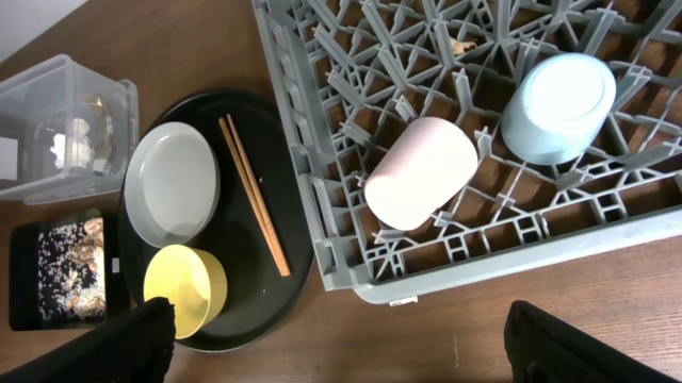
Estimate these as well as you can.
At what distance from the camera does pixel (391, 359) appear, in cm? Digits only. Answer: 37.8
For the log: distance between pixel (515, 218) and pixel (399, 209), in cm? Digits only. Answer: 12.5
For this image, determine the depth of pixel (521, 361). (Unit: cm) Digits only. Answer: 8.7
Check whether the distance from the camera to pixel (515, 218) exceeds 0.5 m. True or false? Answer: false
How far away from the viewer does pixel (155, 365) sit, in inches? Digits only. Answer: 3.4
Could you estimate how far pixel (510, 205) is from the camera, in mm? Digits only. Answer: 330
